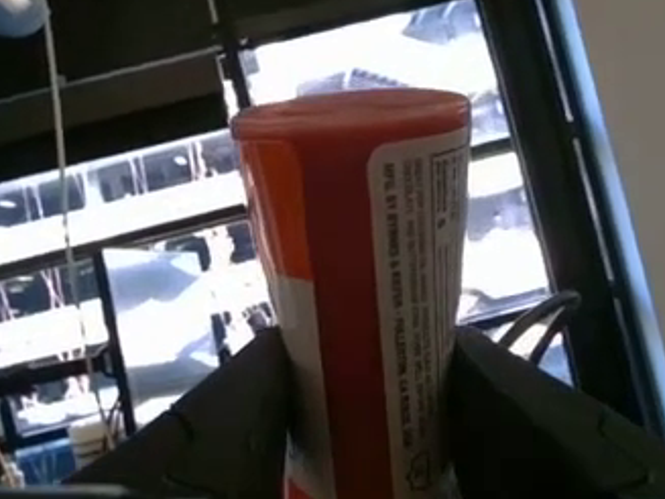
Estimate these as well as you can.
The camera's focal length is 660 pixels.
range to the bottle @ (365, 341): 0.09 m.
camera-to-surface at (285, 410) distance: 0.08 m.
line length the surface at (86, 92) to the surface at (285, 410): 3.18 m.
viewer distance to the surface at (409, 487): 0.10 m.
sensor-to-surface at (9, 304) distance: 2.96 m.
